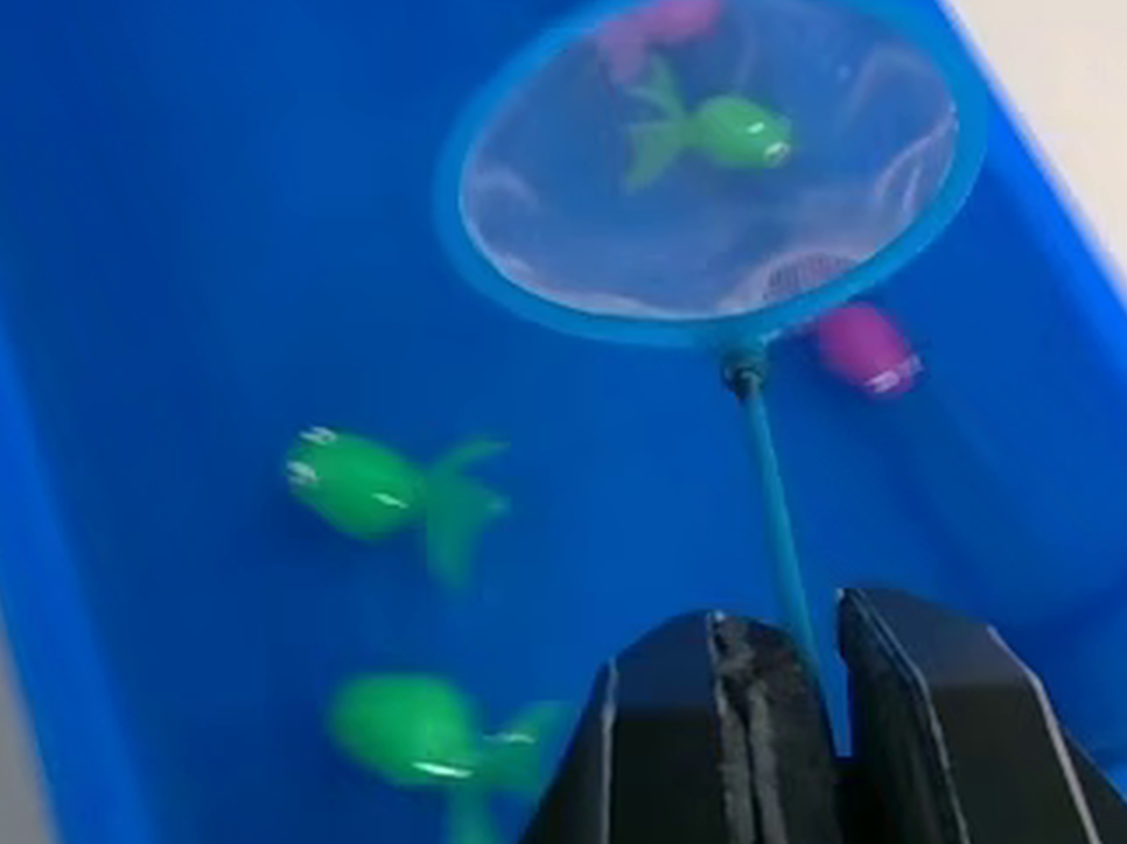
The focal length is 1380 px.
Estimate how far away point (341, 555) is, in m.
0.230
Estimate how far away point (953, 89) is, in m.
0.192
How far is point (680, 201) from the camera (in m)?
0.206
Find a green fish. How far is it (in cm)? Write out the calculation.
Pixel: (362, 488)
Edge pixels: (311, 432), (489, 521)
Apparent span = sqrt((489 - 311)**2 + (521 - 432)**2) = 199 px
Real span ~ 3.3 cm
Distance = focal length * real span / apparent span = 1380 * 3.3 / 199 = 22.9 cm
